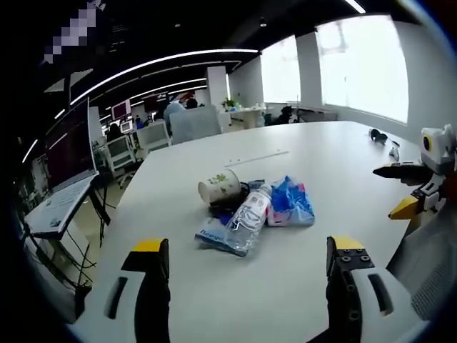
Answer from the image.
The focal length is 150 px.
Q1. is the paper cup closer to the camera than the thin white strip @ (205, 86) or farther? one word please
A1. Closer.

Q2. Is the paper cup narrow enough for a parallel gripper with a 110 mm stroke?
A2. Yes.

